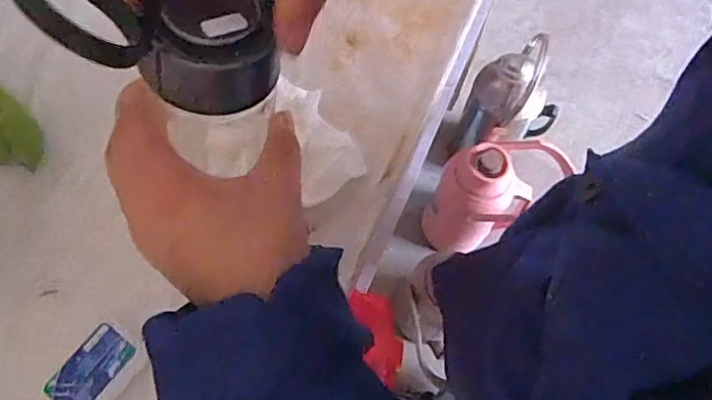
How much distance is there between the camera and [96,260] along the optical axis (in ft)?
1.659

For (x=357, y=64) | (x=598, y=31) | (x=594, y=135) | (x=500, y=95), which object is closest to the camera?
(x=357, y=64)

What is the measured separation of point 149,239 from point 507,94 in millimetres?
989

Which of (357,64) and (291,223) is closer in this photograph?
(291,223)

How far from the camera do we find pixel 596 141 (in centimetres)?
146.3

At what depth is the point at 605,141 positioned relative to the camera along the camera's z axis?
1455 mm

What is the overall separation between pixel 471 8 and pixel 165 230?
17.38 inches

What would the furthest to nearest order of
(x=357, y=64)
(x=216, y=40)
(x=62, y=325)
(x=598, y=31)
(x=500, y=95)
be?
1. (x=598, y=31)
2. (x=500, y=95)
3. (x=357, y=64)
4. (x=62, y=325)
5. (x=216, y=40)

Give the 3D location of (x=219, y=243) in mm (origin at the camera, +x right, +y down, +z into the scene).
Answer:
(-68, 22, 291)

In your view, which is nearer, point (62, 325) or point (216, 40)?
point (216, 40)

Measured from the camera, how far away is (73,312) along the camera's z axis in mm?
486

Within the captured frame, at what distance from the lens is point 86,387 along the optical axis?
0.439 meters

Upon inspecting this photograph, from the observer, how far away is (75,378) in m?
0.439

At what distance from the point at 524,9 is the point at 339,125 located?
126.4 centimetres

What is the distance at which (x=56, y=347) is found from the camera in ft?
1.539

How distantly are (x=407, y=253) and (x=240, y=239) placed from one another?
1.103 meters

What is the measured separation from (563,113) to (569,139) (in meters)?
0.085

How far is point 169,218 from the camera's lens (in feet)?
0.932

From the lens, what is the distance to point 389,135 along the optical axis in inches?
21.83

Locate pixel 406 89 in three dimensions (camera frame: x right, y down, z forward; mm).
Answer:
(48, -107, 579)

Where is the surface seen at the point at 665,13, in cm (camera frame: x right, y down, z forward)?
(80.9, -48.8, 161.2)

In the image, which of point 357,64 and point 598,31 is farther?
point 598,31

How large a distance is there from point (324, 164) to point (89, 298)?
0.232m
